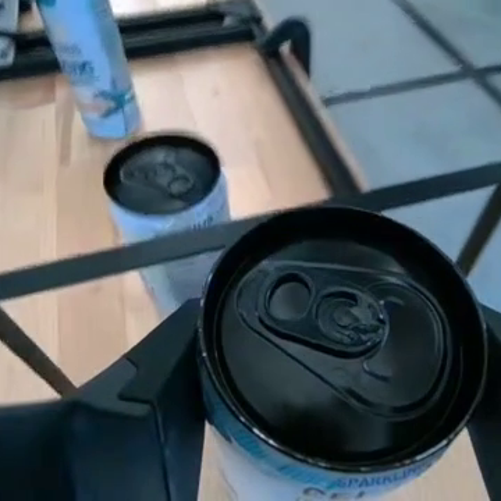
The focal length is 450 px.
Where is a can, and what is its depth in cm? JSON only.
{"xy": [78, 20], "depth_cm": 35.9}
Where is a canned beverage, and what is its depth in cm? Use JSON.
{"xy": [344, 343], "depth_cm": 8.7}
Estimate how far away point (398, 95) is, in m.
1.874
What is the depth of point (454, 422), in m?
0.080
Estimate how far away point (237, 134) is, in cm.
45.9
